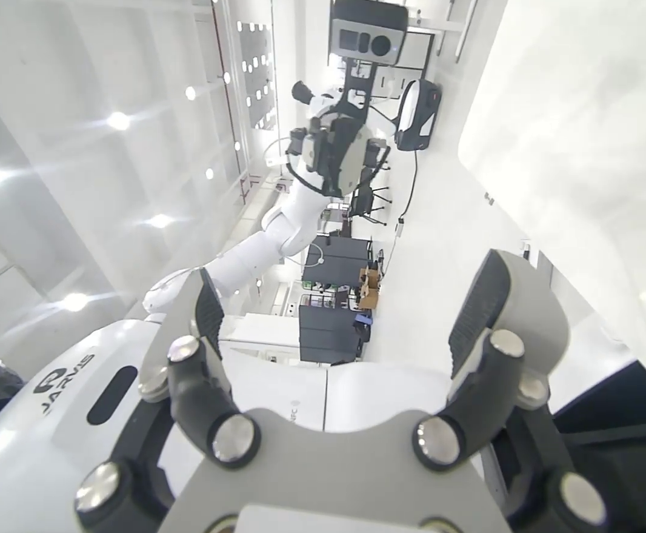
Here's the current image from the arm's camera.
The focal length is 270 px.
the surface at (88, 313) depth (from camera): 4761 mm
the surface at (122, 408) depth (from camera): 355 mm
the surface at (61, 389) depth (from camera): 350 mm
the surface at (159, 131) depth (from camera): 5150 mm
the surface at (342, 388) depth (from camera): 380 mm
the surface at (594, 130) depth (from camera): 261 mm
